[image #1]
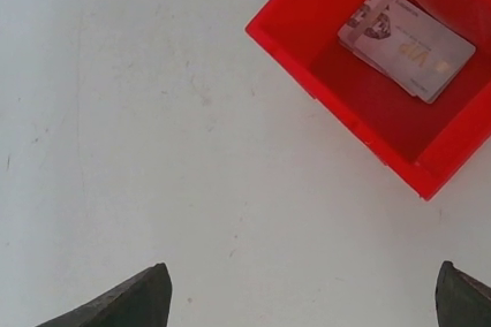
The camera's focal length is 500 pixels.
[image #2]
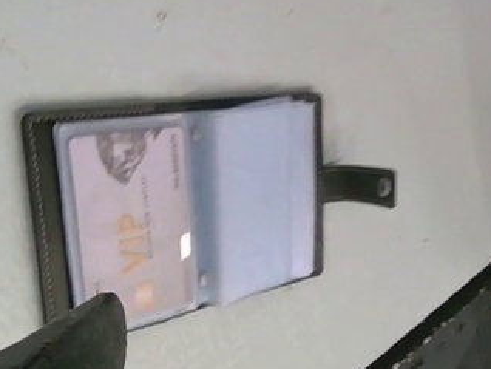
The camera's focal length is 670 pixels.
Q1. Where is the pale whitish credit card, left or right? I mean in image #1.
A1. Right

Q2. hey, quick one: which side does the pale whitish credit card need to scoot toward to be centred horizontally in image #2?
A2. Right

